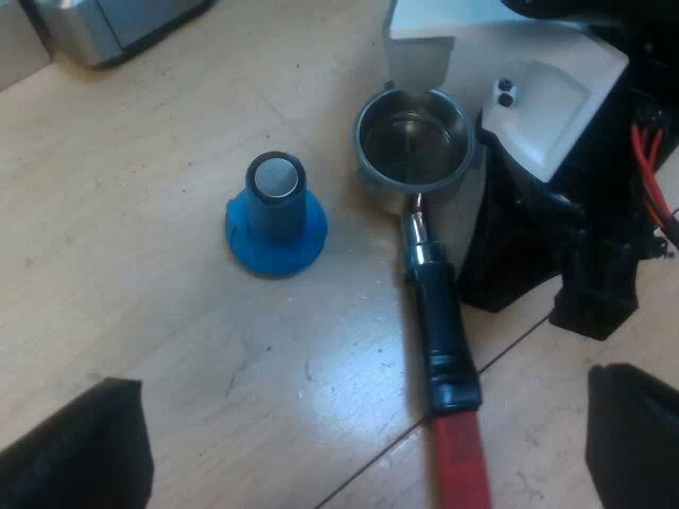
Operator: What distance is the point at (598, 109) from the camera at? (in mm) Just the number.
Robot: 213
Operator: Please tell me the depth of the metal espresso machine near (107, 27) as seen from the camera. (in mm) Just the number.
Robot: 310
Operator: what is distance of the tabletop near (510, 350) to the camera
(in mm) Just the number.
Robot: 329
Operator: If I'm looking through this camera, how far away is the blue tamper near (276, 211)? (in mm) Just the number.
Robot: 267
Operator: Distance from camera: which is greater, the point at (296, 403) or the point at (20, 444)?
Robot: point at (296, 403)
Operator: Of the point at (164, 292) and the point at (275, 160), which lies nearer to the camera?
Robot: point at (275, 160)
